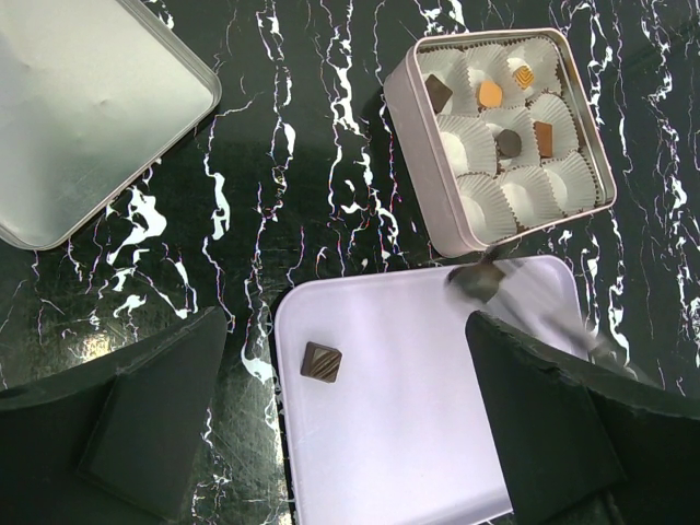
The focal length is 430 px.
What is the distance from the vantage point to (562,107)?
1.405ft

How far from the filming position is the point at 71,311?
28.4 centimetres

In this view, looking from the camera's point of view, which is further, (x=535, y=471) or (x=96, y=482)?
(x=535, y=471)

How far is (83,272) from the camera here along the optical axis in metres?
0.289

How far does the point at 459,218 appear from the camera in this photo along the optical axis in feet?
1.134

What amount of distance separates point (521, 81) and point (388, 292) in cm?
24.9

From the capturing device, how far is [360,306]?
35.5cm

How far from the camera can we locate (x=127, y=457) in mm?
85

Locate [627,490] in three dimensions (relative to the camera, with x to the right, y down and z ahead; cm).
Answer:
(4.3, 3.5, 6.6)

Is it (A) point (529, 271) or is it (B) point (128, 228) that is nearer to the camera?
(B) point (128, 228)

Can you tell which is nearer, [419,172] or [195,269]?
[195,269]

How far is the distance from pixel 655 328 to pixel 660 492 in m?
0.524

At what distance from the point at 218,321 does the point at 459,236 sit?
253mm

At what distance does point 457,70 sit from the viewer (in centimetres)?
39.2

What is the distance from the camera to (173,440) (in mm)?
107

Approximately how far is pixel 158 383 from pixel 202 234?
239 millimetres

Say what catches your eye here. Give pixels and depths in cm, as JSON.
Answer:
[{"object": "square tin", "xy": [429, 164], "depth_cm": 36.1}, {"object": "lavender tray", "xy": [438, 448], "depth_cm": 36.5}]

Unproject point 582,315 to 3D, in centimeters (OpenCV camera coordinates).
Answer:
(24.4, 5.2, 44.7)
